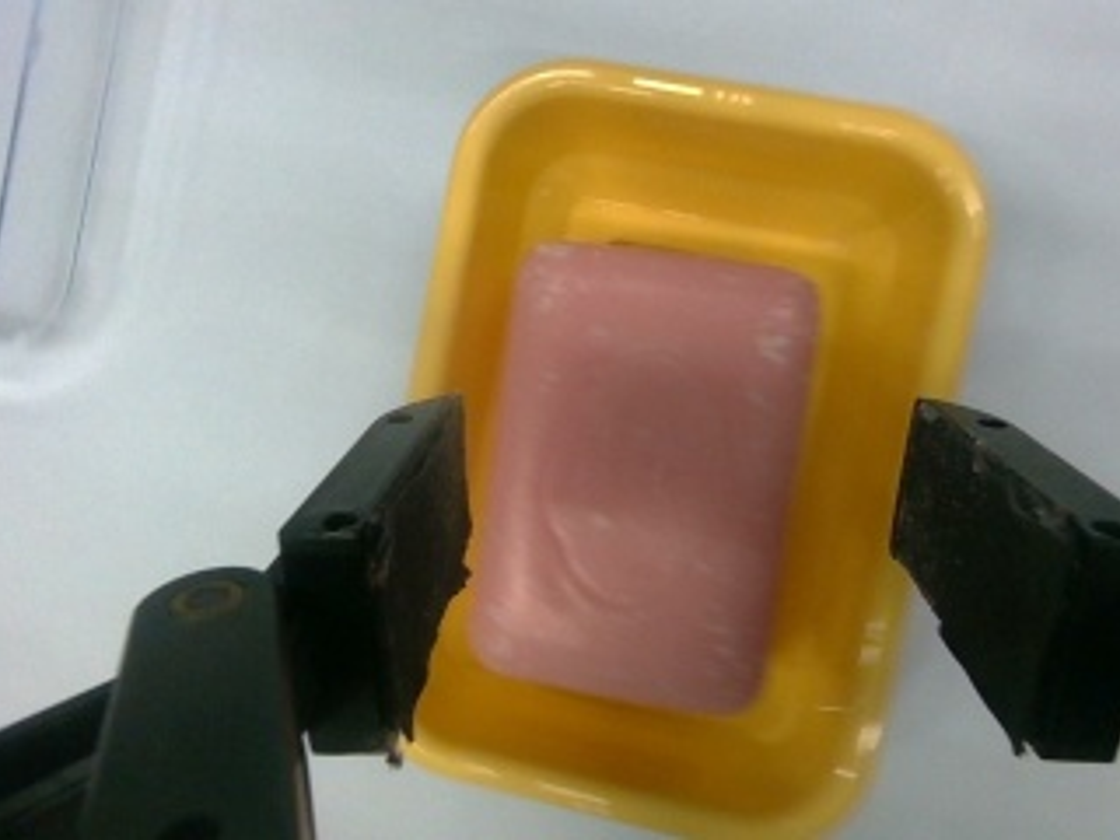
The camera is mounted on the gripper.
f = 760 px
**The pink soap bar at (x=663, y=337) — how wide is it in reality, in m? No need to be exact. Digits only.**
0.05

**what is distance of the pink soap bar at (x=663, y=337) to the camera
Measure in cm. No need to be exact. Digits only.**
12

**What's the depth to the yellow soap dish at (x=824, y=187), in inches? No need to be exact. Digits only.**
6

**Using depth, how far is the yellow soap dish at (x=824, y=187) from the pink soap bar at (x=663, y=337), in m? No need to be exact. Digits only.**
0.05

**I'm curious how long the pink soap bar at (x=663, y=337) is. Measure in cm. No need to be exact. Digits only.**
8

